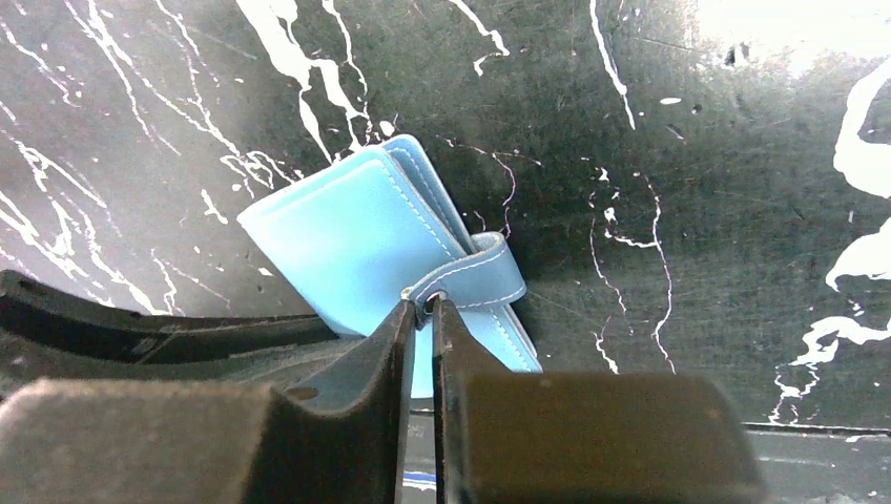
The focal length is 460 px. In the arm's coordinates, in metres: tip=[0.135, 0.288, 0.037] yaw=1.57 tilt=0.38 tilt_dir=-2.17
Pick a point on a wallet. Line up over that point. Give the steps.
Wallet: at (360, 233)
Where the gripper would land: (445, 263)
Gap right in the image ≈ -0.022 m
Gap up in the image ≈ 0.023 m
Image right, in the arm's axes = (cos(yaw), sin(yaw)) = (cos(1.57), sin(1.57)) = (0.001, 1.000)
Image up, in the arm's axes = (-sin(yaw), cos(yaw)) = (-1.000, 0.001)
Move = gap right × image right + gap up × image up = -0.022 × (0.001, 1.000) + 0.023 × (-1.000, 0.001) = (-0.023, -0.022) m
Target = tip + move = (0.135, 0.288) + (-0.023, -0.022) = (0.112, 0.266) m
Distance to move = √((-0.023)² + (-0.022)²) = 0.032 m
Already lined up (within 0.02 m)? 0.032 ≥ 0.02, so no
